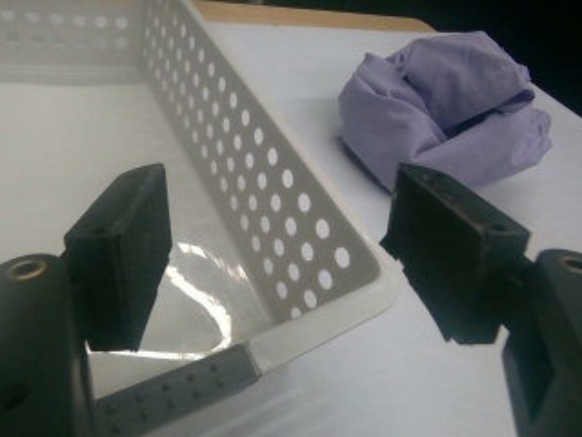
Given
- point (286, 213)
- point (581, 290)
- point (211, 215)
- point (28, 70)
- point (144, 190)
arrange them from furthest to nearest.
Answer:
point (28, 70)
point (211, 215)
point (286, 213)
point (144, 190)
point (581, 290)

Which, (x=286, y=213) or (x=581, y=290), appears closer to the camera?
(x=581, y=290)

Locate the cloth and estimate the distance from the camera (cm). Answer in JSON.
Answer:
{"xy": [448, 104], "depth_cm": 29.9}

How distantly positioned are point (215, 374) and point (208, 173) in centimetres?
16.5

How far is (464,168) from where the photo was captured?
0.294 metres

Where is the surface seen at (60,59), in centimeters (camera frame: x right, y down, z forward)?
(-17.3, -12.0, 28.2)

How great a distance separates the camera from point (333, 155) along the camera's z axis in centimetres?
33.3

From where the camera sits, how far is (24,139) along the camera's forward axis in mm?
233

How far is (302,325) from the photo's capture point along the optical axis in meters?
0.116

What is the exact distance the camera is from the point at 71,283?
0.070 metres

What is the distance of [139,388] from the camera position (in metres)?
0.089

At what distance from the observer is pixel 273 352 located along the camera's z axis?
0.108 meters

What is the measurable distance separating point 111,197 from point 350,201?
22.9 centimetres

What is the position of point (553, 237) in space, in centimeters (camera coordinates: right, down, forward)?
(22.8, 1.7, 36.0)

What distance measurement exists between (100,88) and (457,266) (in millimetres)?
292

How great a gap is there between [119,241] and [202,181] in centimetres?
18.6

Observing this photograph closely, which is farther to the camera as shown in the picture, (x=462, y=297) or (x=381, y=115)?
(x=381, y=115)

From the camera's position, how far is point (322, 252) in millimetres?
168
